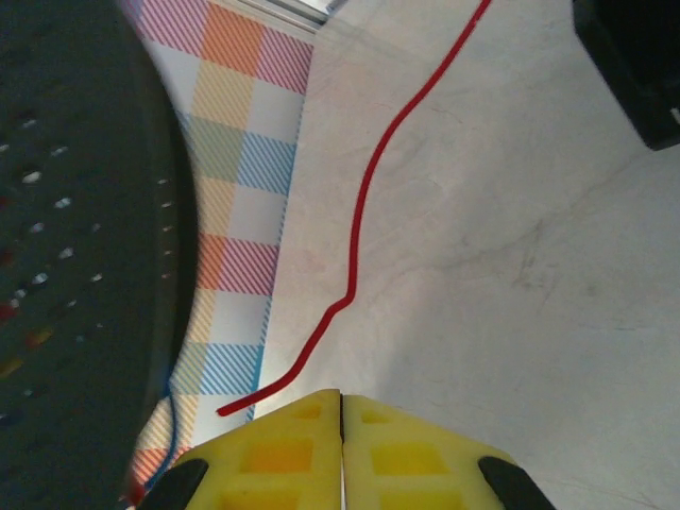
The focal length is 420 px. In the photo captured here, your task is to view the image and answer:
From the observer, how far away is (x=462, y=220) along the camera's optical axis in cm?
32.2

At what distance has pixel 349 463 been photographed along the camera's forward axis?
0.065 m

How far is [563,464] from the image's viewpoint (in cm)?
22.7

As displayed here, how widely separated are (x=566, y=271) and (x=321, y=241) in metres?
0.329

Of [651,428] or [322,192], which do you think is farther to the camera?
[322,192]

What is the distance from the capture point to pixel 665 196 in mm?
203

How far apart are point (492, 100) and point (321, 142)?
30.2 cm

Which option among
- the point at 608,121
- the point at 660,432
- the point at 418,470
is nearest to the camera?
the point at 418,470

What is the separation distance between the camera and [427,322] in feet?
1.114

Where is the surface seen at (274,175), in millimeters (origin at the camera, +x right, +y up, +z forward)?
(-102, 136, 704)

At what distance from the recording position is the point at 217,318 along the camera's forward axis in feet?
2.232

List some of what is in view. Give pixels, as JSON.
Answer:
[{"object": "loose red strand", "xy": [358, 213]}]

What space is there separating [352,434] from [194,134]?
2.119ft

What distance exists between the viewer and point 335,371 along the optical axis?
0.455 m

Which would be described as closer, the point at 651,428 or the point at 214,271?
the point at 651,428

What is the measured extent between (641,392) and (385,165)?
29.5 centimetres

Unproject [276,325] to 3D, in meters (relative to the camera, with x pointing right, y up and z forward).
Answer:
(-0.087, -0.103, 0.623)

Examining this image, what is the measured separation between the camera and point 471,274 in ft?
1.005
